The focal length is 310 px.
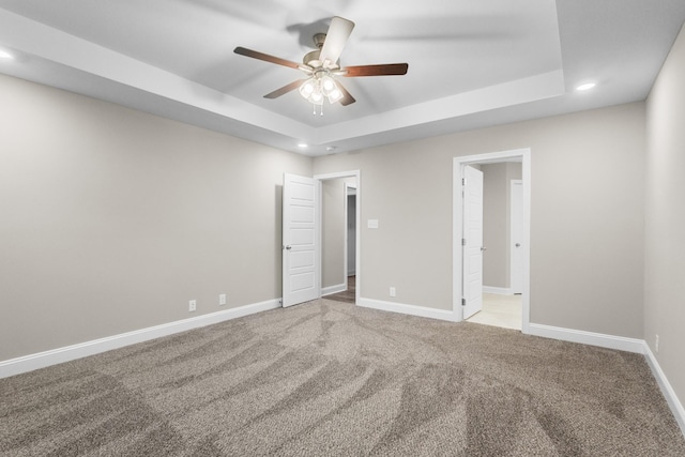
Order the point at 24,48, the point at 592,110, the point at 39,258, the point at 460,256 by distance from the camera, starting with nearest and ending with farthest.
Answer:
1. the point at 24,48
2. the point at 39,258
3. the point at 592,110
4. the point at 460,256

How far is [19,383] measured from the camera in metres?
2.51

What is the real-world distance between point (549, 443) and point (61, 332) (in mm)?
3975

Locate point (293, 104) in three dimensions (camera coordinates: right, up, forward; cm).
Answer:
(-61, 156, 393)

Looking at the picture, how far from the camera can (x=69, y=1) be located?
7.07 ft

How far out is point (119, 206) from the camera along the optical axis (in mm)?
3271

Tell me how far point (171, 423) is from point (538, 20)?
3.78 metres

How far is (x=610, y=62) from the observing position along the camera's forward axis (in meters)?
2.43

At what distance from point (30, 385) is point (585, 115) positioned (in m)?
5.74

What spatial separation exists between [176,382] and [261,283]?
2.24m

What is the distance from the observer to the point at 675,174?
2113 millimetres

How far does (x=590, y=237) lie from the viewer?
3.33 meters

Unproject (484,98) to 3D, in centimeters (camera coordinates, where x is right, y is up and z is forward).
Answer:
(155, 141, 341)

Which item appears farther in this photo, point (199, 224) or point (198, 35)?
point (199, 224)

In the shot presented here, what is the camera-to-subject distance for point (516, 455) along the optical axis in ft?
5.57

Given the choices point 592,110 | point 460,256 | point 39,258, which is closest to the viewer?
point 39,258

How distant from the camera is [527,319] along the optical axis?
366 cm

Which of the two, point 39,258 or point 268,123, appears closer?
point 39,258

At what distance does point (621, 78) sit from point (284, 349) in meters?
3.94

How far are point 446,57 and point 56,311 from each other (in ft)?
14.0

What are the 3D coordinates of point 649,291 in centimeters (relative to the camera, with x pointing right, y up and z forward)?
(285, -59, 290)

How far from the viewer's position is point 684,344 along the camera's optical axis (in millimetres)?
1916

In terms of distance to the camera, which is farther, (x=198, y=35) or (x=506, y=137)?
(x=506, y=137)
